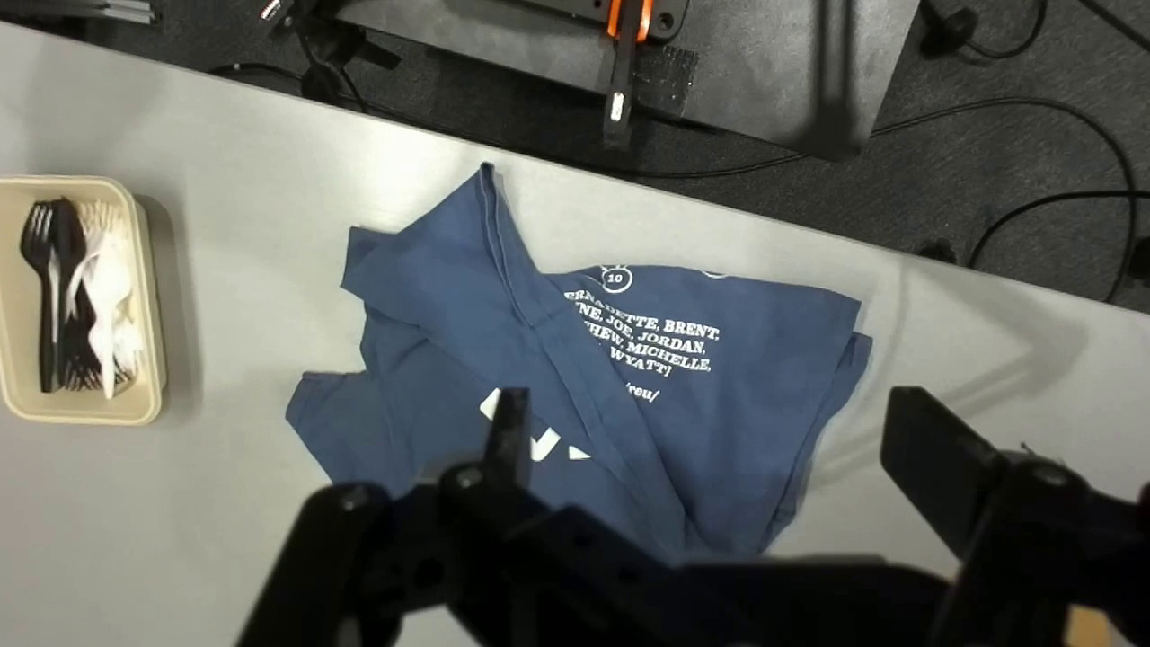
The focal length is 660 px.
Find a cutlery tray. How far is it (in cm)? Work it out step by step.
Location: (82, 406)
Endpoints: (83, 176), (83, 423)
Apparent size = 423 − 176 = 247 px
Actual size ≈ 22.6 cm
Distance = focal length × actual size ÷ apparent size = 660 × 22.6 ÷ 247 = 60.4 cm
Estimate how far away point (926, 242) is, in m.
1.26
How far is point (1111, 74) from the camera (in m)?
1.16
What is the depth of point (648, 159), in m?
1.27
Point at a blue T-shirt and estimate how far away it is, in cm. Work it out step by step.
Location: (539, 359)
Endpoints: (363, 305), (811, 462)
Apparent size = √((811 − 363)² + (462 − 305)²) = 475 px
Actual size ≈ 42.8 cm
Distance = focal length × actual size ÷ apparent size = 660 × 42.8 ÷ 475 = 59.5 cm
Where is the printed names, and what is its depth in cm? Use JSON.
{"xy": [651, 340], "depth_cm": 57.3}
